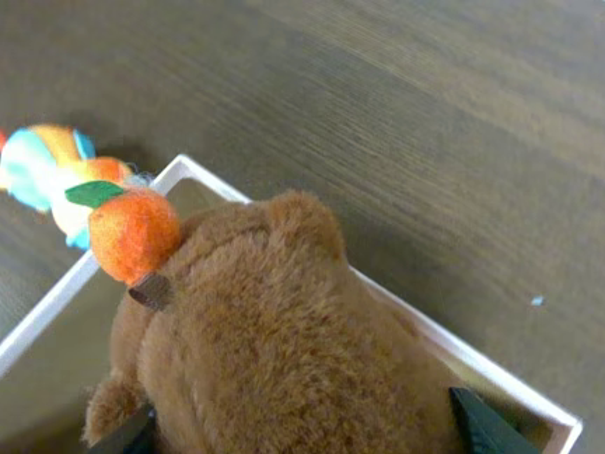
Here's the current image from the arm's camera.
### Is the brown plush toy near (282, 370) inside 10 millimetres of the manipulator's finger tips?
No

